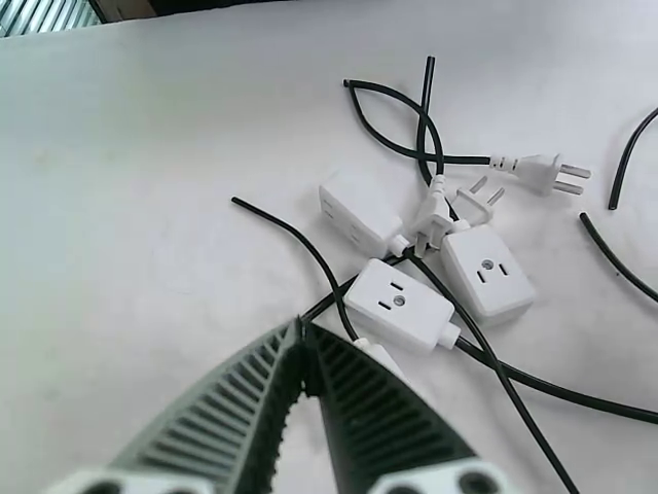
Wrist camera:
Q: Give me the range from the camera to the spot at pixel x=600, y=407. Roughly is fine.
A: 195 mm
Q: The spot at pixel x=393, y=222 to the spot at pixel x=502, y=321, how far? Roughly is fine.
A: 67 mm
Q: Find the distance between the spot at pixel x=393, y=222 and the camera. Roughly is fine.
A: 224 mm
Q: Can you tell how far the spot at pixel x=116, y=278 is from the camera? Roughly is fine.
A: 240 mm
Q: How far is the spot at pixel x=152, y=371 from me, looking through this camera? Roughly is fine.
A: 219 mm
